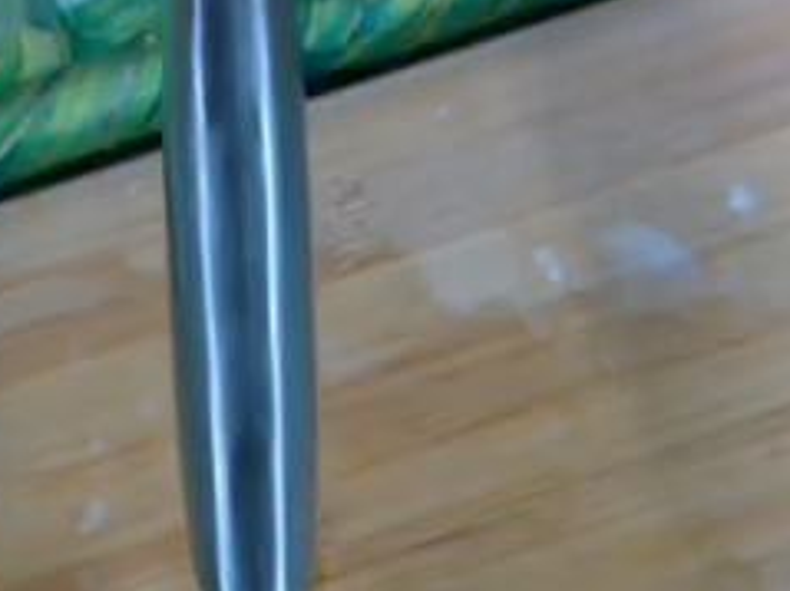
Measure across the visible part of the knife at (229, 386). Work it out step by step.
True size ≈ 1.7 cm
Opposite edges: (177, 389), (316, 383)
Apparent size = √((316 − 177)² + (389 − 383)²) = 139 px
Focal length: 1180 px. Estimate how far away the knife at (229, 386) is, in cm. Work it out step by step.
Distance from the camera = focal length × true size ÷ apparent size = 1180 × 1.7 ÷ 139 = 14.4 cm
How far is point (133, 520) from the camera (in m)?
0.263
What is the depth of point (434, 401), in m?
0.274
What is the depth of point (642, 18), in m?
0.281
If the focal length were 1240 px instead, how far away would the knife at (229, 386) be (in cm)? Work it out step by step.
Distance from the camera = focal length × true size ÷ apparent size = 1240 × 1.7 ÷ 139 = 15.2 cm
